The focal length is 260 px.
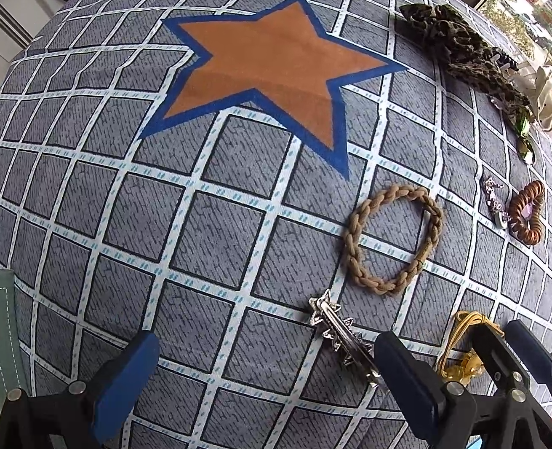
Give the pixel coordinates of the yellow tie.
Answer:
(470, 322)

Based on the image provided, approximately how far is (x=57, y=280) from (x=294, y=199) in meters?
0.138

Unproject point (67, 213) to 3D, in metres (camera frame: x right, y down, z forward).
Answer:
(-0.116, -0.011, 0.111)

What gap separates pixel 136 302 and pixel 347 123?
0.463 feet

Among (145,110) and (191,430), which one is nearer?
(191,430)

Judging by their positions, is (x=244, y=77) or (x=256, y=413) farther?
(x=244, y=77)

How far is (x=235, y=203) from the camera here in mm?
120

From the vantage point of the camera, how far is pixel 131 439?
0.095 m

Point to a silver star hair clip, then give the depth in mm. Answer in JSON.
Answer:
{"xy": [341, 337], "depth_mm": 112}

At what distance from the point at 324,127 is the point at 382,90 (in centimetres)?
5.3

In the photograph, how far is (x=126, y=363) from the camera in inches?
2.89

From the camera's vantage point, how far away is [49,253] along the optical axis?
10.7 cm

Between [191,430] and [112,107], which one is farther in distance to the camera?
[112,107]

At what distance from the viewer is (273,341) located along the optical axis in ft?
0.365

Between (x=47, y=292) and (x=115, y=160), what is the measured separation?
0.283 feet

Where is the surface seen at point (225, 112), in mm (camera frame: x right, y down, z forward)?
(-25, -59, 125)

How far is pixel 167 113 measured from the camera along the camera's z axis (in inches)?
4.86

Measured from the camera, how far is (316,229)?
121 mm

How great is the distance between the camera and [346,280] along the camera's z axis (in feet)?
0.390
